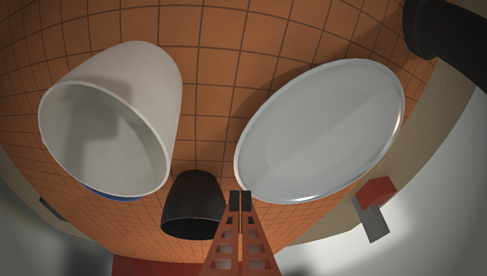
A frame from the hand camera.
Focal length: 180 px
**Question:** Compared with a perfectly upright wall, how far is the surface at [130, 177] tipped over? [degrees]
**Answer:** 1°.

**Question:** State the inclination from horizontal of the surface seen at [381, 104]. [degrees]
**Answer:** 21°.

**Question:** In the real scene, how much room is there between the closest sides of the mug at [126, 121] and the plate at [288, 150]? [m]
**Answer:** 0.05m.

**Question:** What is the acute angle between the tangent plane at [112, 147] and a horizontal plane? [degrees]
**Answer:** 88°.

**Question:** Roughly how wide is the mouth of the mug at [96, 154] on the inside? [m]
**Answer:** 0.08m.

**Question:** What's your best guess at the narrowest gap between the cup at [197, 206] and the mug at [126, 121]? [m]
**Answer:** 0.06m.

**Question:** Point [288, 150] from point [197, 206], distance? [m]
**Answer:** 0.12m.

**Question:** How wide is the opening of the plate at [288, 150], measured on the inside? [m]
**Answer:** 0.22m.

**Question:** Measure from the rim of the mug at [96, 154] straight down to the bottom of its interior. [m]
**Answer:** 0.08m.

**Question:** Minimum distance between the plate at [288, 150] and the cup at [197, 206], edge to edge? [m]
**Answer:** 0.02m.

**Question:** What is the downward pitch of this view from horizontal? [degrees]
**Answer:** 47°.

